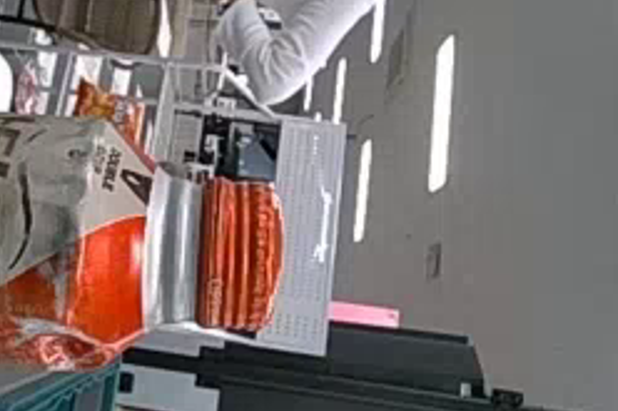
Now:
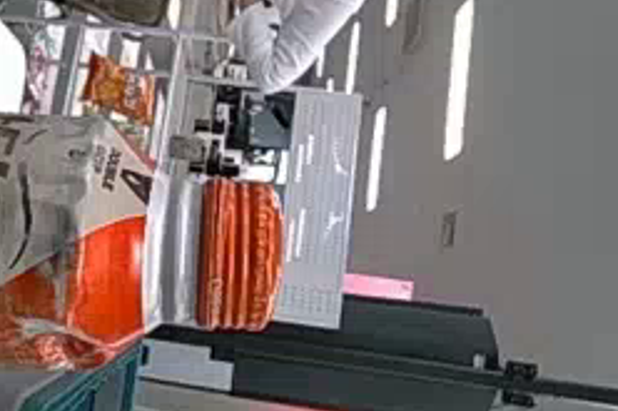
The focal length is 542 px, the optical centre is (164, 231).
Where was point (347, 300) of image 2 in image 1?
[333, 327]
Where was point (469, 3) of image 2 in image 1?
[450, 41]
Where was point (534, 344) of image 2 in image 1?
[519, 375]
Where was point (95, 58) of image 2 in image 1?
[85, 85]
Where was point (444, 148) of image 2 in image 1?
[429, 178]
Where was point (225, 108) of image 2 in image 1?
[214, 140]
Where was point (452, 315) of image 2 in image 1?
[437, 342]
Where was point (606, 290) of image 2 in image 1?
[590, 320]
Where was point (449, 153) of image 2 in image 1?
[434, 184]
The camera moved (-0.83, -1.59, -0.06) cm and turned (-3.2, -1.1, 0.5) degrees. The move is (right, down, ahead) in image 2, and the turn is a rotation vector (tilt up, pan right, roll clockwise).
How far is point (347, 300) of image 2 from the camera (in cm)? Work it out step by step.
Same point in image 1: (333, 327)
Lens distortion: small
With the camera's turn undone = (333, 327) rotated by (3.2, 1.1, -0.5) degrees = (344, 295)
Parallax in y = 295 - 300 = -5 px, too small to triangulate
Depth ≈ 159.8 cm
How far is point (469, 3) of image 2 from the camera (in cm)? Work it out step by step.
Same point in image 1: (450, 41)
Lens distortion: small
With the camera's turn undone = (450, 41) rotated by (3.2, 1.1, -0.5) degrees = (468, 1)
Parallax in y = 1 - 3 = -2 px, too small to triangulate
Depth ≈ 426.6 cm
